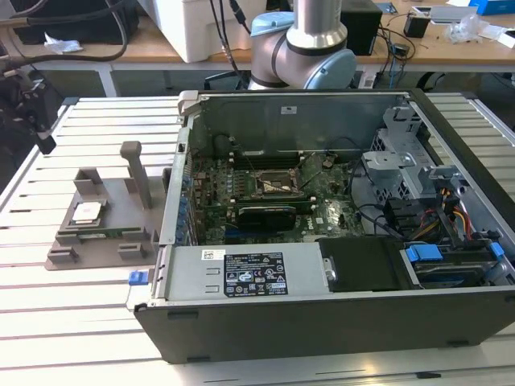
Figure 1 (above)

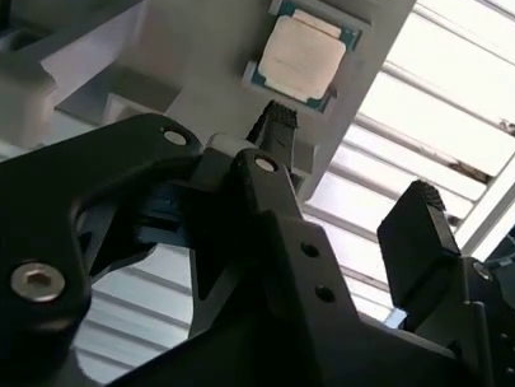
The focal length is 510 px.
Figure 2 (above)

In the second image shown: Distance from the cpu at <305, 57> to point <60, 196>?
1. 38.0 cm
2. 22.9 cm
2

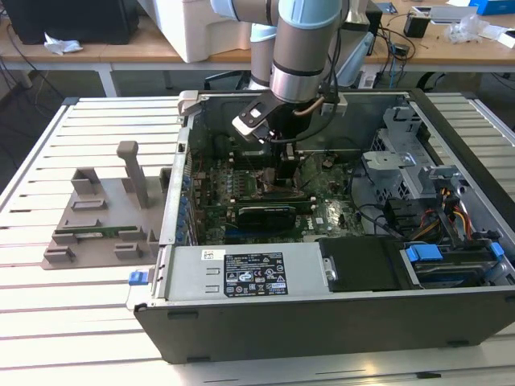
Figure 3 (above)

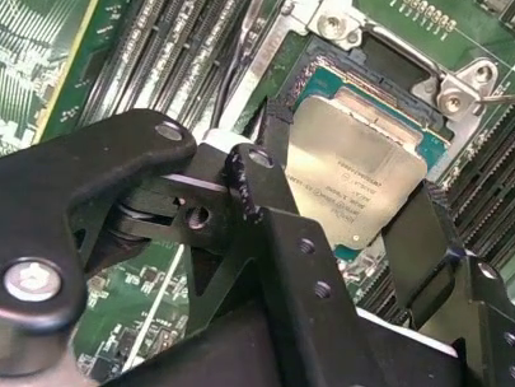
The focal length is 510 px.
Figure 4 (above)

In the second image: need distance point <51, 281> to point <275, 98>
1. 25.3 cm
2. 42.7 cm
1

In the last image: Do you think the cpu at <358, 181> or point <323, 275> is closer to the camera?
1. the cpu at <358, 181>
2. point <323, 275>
2

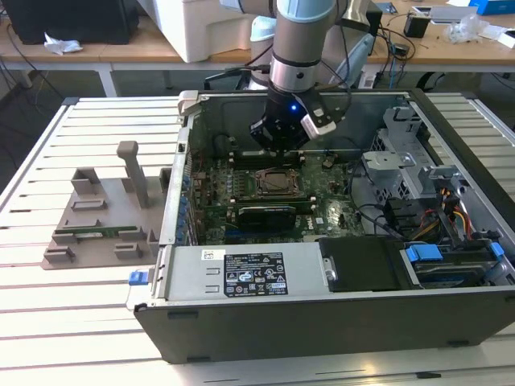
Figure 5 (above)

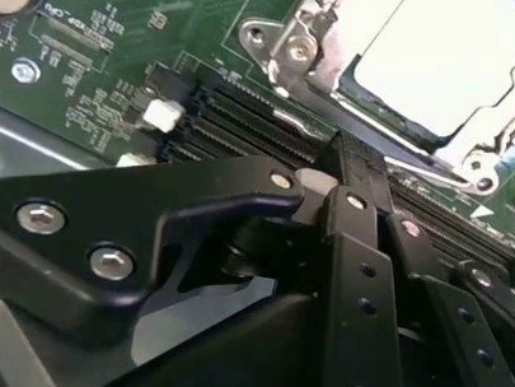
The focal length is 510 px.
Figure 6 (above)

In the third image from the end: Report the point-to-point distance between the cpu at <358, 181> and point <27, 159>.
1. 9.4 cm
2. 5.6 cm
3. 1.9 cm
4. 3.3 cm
1

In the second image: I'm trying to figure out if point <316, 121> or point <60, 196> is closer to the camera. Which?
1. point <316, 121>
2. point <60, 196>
2

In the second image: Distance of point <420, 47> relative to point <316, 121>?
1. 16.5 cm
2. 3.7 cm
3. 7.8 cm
3

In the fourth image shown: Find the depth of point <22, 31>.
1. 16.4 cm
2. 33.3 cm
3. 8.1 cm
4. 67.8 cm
1

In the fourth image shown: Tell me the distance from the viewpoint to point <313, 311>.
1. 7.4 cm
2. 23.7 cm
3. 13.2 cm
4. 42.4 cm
1

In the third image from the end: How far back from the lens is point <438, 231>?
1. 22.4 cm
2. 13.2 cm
2

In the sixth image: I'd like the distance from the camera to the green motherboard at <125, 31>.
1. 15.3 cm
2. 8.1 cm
1

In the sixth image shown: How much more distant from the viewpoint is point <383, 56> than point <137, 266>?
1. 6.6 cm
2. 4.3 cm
1

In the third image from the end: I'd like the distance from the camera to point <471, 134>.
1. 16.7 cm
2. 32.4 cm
1

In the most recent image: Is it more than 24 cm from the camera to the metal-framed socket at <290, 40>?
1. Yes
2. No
2

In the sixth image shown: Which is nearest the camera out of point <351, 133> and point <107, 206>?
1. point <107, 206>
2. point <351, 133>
1

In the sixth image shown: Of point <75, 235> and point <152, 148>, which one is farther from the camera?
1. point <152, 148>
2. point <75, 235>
1

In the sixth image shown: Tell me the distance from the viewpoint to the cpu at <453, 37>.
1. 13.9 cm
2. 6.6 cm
1

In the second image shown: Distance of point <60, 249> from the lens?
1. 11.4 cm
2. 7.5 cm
2

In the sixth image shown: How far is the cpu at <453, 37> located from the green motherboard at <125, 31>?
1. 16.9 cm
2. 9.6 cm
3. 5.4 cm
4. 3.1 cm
2

